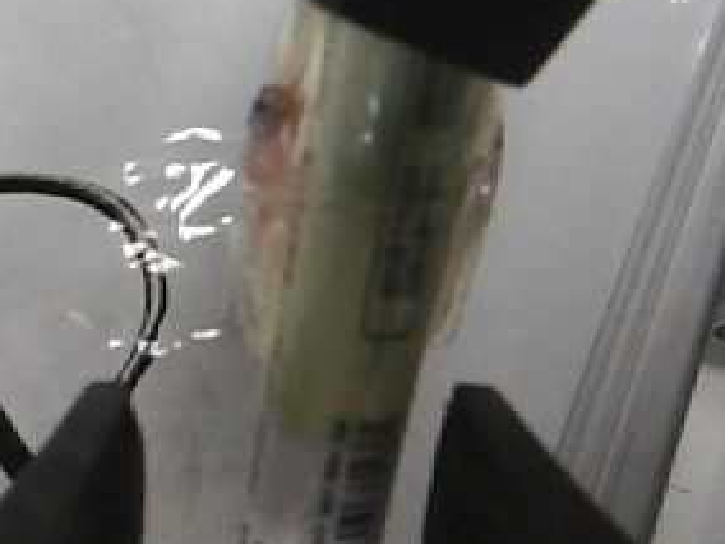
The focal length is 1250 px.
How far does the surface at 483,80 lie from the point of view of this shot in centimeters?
Roughly 11.4 centimeters
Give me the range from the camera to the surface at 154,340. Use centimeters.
Roughly 20.1 centimeters
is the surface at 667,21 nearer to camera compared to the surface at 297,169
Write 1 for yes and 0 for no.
0
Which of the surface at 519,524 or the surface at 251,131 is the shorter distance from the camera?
The surface at 519,524
